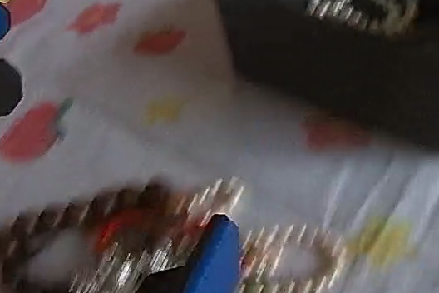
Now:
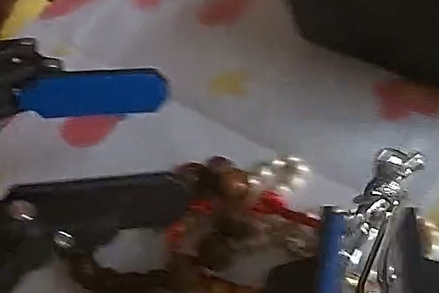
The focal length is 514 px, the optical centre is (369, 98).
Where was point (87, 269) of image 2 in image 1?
[20, 275]
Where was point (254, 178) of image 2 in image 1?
[191, 200]
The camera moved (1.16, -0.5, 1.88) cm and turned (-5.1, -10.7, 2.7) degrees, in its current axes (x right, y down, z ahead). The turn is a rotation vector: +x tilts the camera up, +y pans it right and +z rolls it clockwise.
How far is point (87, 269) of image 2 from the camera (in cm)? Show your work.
Match in image 1: (20, 275)
Lens distortion: too large to triangulate
Depth by eye: about 17.4 cm
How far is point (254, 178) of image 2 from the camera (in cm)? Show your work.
Match in image 1: (191, 200)
Lens distortion: too large to triangulate
Depth by eye: about 19.5 cm
